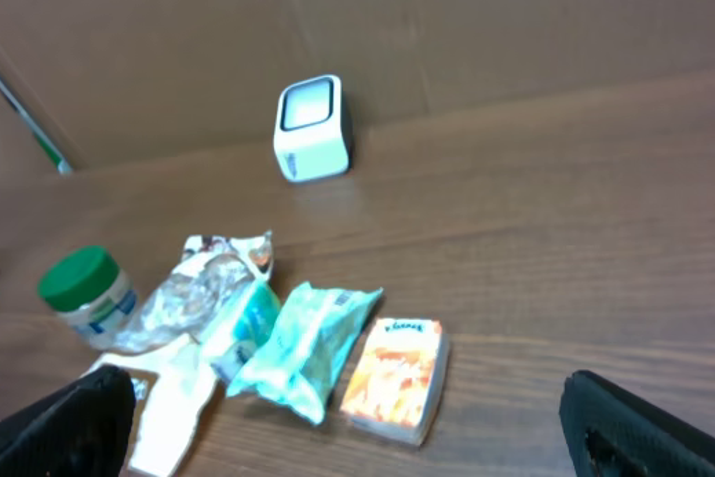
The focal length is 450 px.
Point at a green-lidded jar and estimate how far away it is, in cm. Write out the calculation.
Location: (86, 290)
Endpoints: (67, 320), (119, 268)
Apparent span = sqrt((119 - 67)^2 + (320 - 268)^2) = 74 px
Physical span: about 6.3 cm
Depth = focal length * physical span / apparent span = 450 * 6.3 / 74 = 38.3 cm
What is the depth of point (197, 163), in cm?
75.1
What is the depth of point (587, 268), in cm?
33.2
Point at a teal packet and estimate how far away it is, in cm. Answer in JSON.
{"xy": [291, 372], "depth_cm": 29.6}
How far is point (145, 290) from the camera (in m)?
0.499
